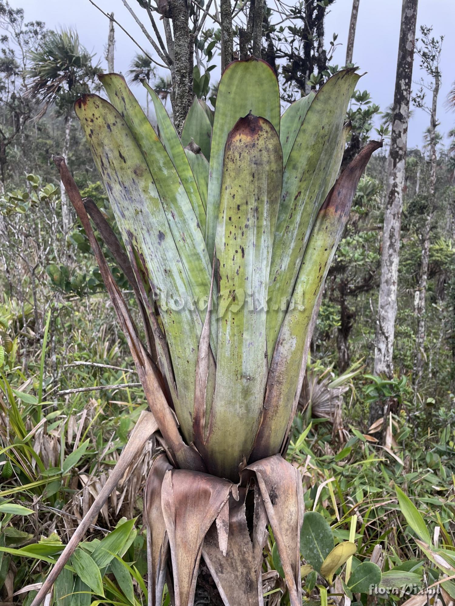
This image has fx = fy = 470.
From one end to the other, the dry stick @ [97, 388] is roughly 190 mm.
The longest side of the broad green leaf @ [244, 290] is approximately 574 mm.
The segment joining the dried leaf sheath @ [133, 341] and the broad green leaf @ [244, 290] has a length of 229 mm.
The length of the dried leaf sheath @ [133, 341] is about 586 mm.
Of the dried leaf sheath @ [133, 341] and the dry stick @ [97, 388], the one with the larger depth is the dry stick.
